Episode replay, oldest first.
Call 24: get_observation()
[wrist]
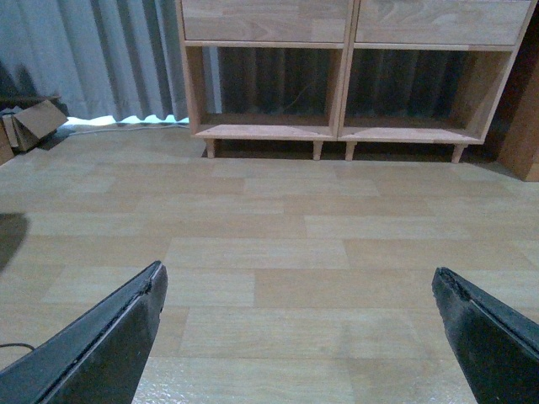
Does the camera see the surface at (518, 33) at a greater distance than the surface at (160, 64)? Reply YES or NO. NO.
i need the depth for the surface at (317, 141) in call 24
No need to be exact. Approx. 147 centimeters.
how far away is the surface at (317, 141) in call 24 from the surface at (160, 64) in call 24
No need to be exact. Approx. 91 centimeters.
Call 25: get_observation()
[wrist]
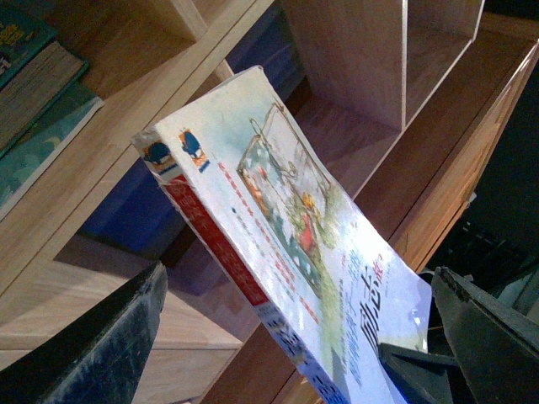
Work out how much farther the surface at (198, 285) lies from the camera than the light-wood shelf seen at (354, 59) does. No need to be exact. Approx. 15 centimeters.
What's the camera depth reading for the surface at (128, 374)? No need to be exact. Approx. 8 centimeters.
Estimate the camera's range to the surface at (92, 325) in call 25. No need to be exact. Approx. 7 centimeters.
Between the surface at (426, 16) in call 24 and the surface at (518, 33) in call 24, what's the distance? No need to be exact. Approx. 34 centimeters.
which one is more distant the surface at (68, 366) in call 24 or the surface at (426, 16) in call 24 The surface at (426, 16) in call 24.
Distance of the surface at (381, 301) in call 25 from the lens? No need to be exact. Approx. 24 centimeters.
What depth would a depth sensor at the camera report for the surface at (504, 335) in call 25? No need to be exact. Approx. 7 centimeters.
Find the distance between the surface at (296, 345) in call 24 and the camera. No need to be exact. Approx. 67 centimeters.
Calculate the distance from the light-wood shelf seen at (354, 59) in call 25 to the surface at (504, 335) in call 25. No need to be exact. Approx. 74 centimeters.
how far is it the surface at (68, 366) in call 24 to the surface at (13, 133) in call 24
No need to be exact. Approx. 179 centimeters.
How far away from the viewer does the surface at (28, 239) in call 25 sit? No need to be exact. Approx. 29 centimeters.
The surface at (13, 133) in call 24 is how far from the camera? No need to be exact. Approx. 145 centimeters.
